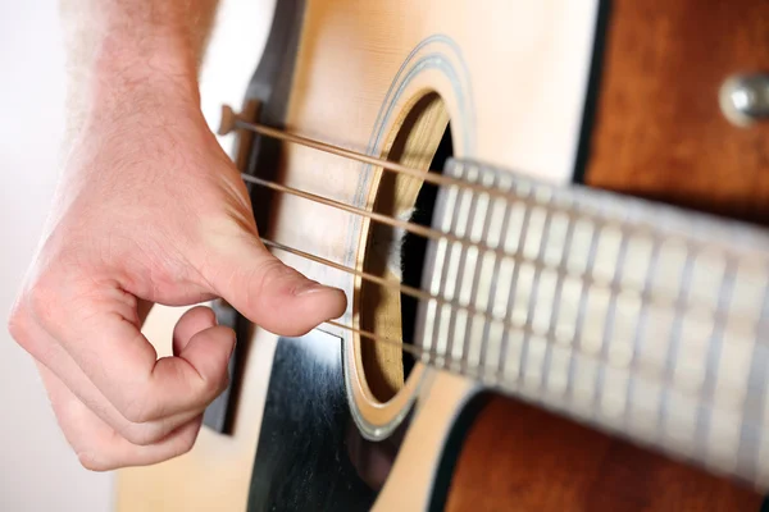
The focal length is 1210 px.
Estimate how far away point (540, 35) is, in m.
0.368
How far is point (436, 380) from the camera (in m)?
0.384
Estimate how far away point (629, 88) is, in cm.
34.6
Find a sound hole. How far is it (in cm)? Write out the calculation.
Position in the image: (401, 245)
Endpoints: (376, 398), (429, 94)
Size in the image = √((429 − 376)² + (398 − 94)²) = 309 px
Physical size ≈ 10.8 cm
Distance from the camera = focal length × physical size / size in the image = 1210 × 10.8 / 309 = 42.3 cm
